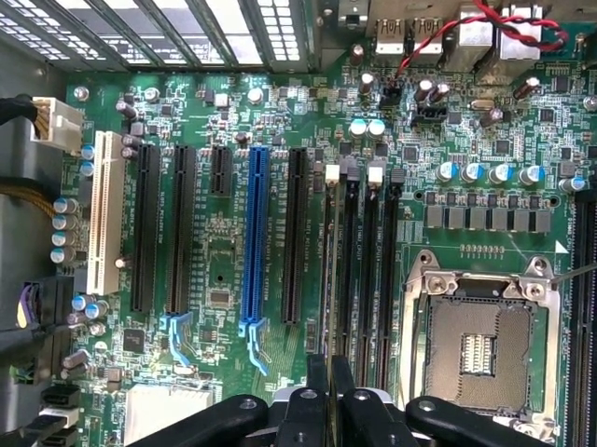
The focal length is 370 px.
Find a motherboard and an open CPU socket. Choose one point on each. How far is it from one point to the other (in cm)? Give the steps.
Motherboard: at (234, 112), depth: about 20.0 cm
Open CPU socket: at (476, 354), depth: about 18.6 cm
Offset across the image: about 17.9 cm
Depth offset = 20.0 - 18.6 = 1.4 cm
Distance = sqrt(offset across the image^2 + depth offset^2) = sqrt(17.9^2 + 1.4^2) = 18.0 cm
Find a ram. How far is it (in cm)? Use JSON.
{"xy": [326, 280], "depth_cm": 19.2}
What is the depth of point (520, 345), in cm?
18.3
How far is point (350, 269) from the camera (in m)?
0.190
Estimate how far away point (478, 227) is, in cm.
18.2
